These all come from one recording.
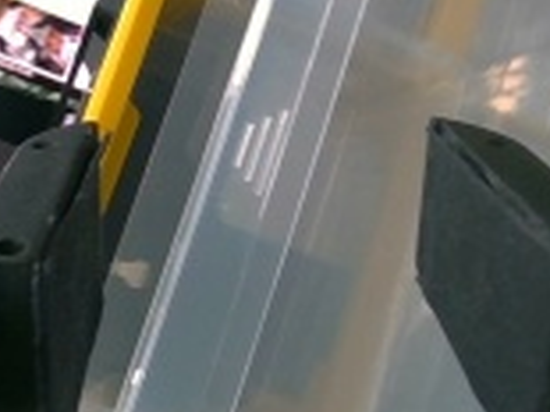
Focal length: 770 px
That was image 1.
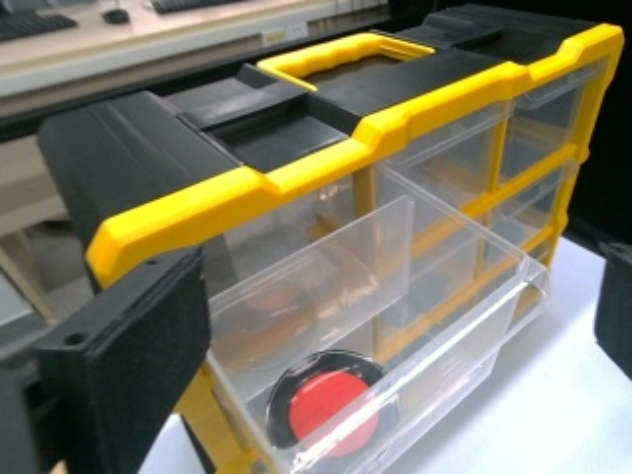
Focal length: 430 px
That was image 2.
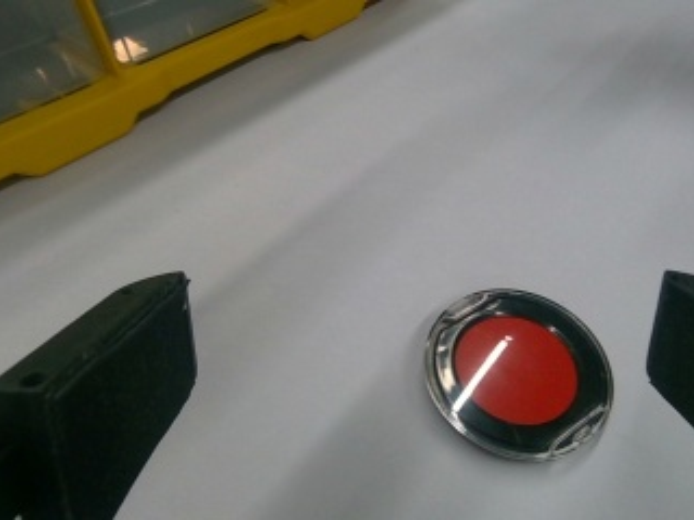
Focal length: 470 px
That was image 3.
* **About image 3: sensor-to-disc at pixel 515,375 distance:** 151 mm
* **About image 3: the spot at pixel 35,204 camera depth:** 227 mm
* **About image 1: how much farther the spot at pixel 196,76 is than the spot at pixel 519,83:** 67 mm
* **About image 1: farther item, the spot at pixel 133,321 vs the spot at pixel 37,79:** the spot at pixel 37,79
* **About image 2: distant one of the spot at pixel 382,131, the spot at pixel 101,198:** the spot at pixel 382,131
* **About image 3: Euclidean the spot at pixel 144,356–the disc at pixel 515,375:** 118 mm
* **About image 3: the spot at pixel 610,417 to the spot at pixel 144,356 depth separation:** 78 mm
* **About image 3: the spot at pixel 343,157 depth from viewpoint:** 243 mm
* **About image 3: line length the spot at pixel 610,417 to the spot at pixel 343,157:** 166 mm
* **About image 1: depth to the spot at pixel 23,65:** 1661 mm
